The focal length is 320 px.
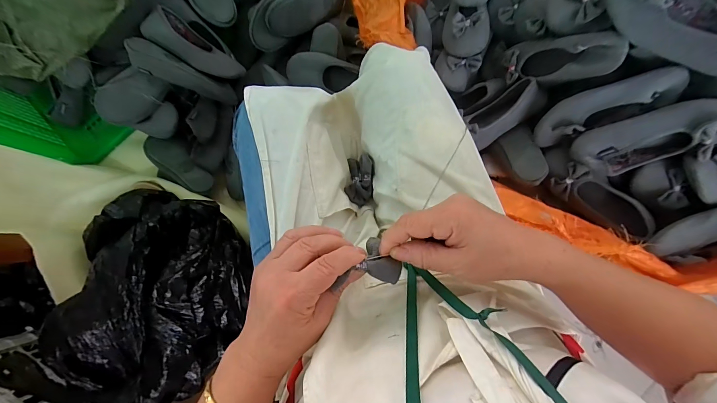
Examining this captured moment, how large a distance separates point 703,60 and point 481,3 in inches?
16.16

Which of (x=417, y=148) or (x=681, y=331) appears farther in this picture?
(x=417, y=148)

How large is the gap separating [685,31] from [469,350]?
651 millimetres

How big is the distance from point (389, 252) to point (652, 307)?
0.689 ft

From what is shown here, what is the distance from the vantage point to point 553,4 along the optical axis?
2.015 ft

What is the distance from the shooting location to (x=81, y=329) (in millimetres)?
508

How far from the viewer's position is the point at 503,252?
0.255m

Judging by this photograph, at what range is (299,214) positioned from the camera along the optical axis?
1.357 ft

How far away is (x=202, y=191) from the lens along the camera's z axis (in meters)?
0.800

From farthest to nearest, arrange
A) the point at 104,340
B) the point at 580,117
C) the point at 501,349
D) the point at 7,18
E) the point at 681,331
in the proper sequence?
the point at 7,18 → the point at 580,117 → the point at 104,340 → the point at 681,331 → the point at 501,349

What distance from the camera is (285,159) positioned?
0.421 m

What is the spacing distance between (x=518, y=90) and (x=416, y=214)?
1.767 feet

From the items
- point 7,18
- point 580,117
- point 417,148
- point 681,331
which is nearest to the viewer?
point 681,331

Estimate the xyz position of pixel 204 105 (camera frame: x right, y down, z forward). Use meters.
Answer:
(-0.381, -0.237, 0.786)

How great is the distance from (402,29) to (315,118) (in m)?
0.412

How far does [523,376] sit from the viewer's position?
7.37 inches

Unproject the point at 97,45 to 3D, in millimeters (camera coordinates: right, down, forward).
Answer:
(-624, -373, 760)

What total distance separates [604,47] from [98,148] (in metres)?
1.187

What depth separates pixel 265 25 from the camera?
2.426 ft

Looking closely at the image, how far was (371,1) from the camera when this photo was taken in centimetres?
75.1

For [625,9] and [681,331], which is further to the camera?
[625,9]

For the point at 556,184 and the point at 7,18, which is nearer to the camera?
the point at 556,184

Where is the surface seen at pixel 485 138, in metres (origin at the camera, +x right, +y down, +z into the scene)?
(0.262, -0.129, 0.655)
